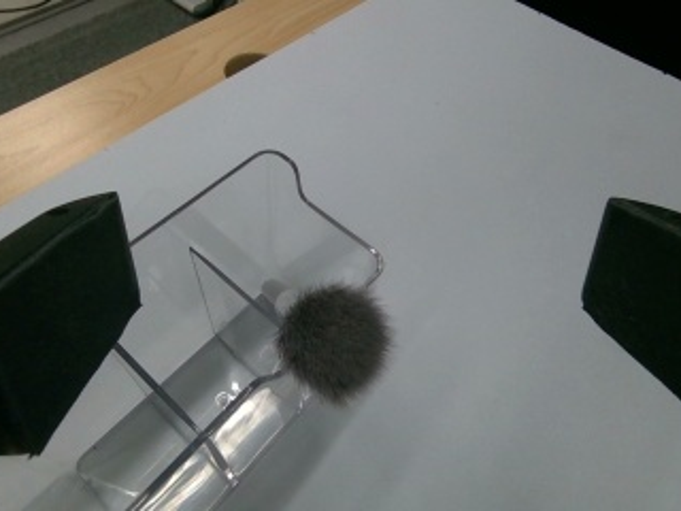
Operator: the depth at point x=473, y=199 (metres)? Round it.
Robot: 0.30 metres
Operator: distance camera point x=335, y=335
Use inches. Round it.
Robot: 4 inches
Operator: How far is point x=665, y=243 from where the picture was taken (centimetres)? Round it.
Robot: 7 centimetres
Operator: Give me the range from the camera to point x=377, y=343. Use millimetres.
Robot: 106 millimetres
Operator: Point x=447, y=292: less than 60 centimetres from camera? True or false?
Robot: true
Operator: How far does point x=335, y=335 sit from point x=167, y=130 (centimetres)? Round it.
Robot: 26 centimetres
